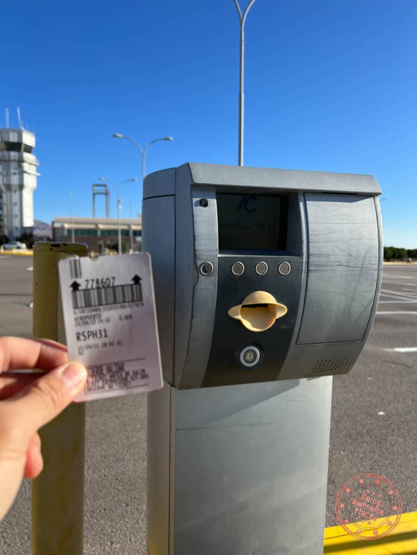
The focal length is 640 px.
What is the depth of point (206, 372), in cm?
57.5
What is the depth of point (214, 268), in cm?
54.0
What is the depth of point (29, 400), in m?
0.380
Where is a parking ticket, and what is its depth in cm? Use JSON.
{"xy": [112, 323], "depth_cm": 39.2}
